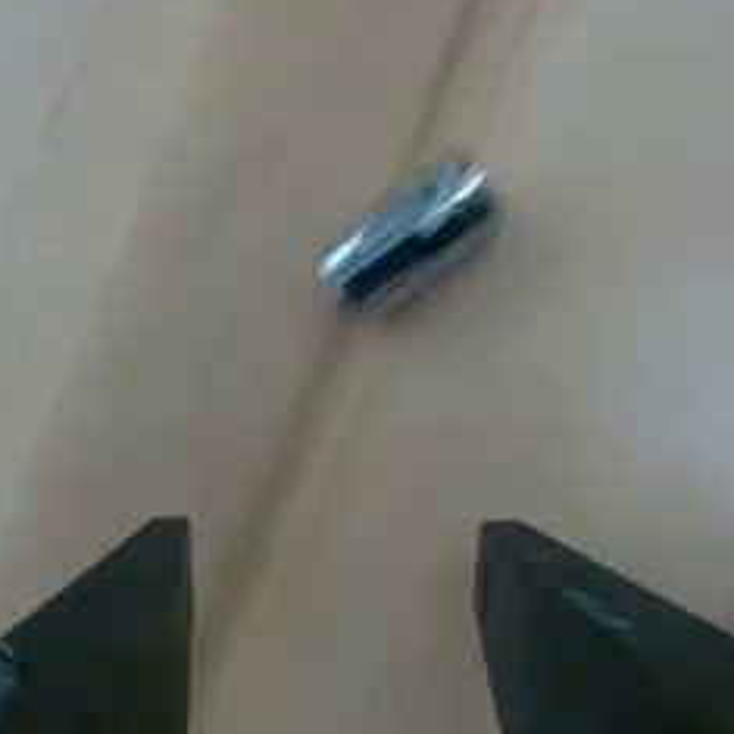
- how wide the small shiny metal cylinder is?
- 11 mm
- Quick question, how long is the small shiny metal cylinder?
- 23 mm
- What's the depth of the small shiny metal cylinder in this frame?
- 122 mm
